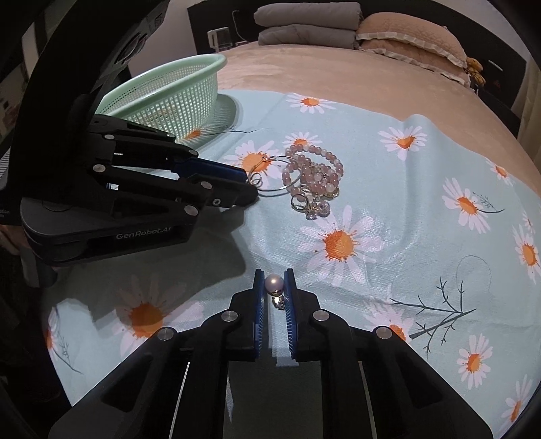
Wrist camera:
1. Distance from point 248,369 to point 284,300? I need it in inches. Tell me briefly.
The distance of point 284,300 from point 248,369 is about 1.7 inches.
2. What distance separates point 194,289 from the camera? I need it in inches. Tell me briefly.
The distance from the camera to point 194,289 is 4.5 inches.
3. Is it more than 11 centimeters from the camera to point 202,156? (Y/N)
Y
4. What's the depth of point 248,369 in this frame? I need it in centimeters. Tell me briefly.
The range from the camera to point 248,369 is 8.7 centimeters.
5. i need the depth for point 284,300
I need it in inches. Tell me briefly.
Relative to the camera, point 284,300 sits at a depth of 4.2 inches.
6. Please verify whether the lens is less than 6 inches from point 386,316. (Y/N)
Y
